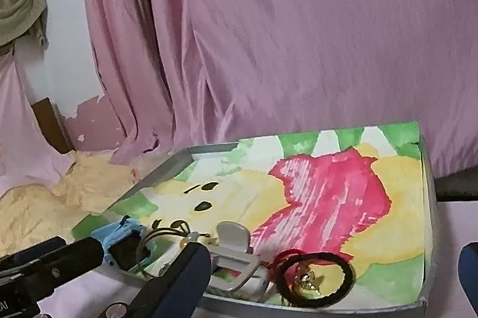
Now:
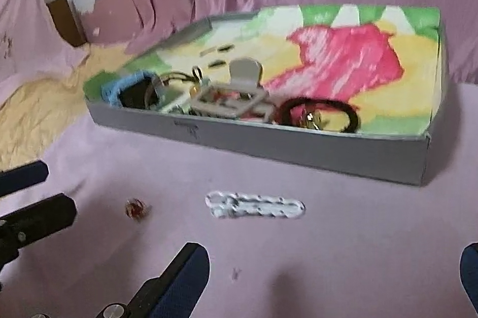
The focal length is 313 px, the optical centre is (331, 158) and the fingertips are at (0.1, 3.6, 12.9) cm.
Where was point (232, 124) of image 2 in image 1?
[230, 302]
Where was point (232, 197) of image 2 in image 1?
out of view
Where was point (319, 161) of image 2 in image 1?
out of view
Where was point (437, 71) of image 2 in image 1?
[424, 196]
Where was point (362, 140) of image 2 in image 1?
[360, 315]
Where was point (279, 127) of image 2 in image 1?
[277, 306]
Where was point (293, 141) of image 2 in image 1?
[292, 317]
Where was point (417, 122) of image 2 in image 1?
[412, 268]
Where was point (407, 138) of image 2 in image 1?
[404, 307]
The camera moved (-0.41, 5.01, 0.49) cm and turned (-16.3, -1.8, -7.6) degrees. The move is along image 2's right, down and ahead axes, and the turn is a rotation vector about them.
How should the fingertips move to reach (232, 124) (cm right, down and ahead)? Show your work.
Match in image 1: (230, 302)
Lens distortion: too large to triangulate
Depth ≈ 18.7 cm
Right of the camera ≈ -6.2 cm
Down from the camera ≈ -2.1 cm
Offset = (right, down, depth) - fingertips = (-6.2, -2.1, 18.7) - (0.1, 3.6, 12.9) = (-6.3, -5.7, 5.8) cm
Between the fingers? no
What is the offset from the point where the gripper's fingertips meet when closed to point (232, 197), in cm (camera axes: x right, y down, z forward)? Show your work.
Match in image 1: out of view, so can't triangulate
Depth ≈ 18.1 cm
Right of the camera ≈ -6.0 cm
Down from the camera ≈ 2.3 cm
Offset = (right, down, depth) - fingertips = (-6.0, 2.3, 18.1) - (0.1, 3.6, 12.9) = (-6.1, -1.3, 5.2) cm
Between the fingers? no
